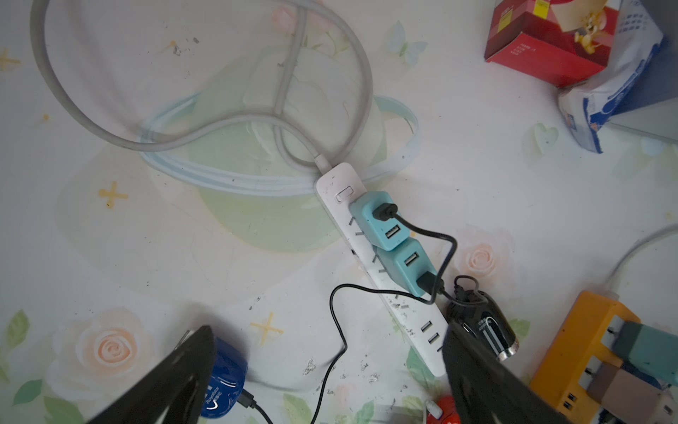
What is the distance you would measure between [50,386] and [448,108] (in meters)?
0.47

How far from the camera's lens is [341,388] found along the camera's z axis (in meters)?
0.25

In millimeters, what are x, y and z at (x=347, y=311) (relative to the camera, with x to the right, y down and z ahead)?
(17, 106, 253)

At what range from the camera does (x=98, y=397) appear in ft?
0.72

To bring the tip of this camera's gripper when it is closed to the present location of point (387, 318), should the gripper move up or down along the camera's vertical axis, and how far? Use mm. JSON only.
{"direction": "down", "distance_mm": 66}

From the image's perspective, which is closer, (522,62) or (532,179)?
(522,62)

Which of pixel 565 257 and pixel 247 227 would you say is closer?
pixel 247 227

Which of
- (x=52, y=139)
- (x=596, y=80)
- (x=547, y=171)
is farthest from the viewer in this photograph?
(x=547, y=171)

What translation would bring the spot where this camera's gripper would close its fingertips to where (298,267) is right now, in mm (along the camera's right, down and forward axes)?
(-34, 9, 149)

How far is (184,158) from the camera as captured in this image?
22.7 cm

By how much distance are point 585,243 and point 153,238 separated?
1.609 ft

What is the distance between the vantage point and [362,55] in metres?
0.25

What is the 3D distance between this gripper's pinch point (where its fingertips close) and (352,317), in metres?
0.17

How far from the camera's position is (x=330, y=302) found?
245mm

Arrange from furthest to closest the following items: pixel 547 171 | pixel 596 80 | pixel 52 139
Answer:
1. pixel 547 171
2. pixel 596 80
3. pixel 52 139

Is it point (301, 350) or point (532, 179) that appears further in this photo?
point (532, 179)

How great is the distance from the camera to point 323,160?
0.23 meters

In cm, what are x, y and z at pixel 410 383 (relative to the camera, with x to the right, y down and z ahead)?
(8.8, 18.6, 26.5)

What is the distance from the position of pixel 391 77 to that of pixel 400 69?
0.045 ft

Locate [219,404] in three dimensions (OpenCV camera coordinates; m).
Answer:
(-0.097, 0.161, 0.205)

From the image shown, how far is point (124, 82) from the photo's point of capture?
21.9 cm

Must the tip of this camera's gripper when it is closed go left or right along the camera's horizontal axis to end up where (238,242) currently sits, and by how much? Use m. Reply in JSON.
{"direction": "left", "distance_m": 0.092}

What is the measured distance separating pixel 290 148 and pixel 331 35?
0.12 m

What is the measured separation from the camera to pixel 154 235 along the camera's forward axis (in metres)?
0.23

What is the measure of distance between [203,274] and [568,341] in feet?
1.36

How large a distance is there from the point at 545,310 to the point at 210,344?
1.222 feet

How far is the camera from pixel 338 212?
8.78 inches
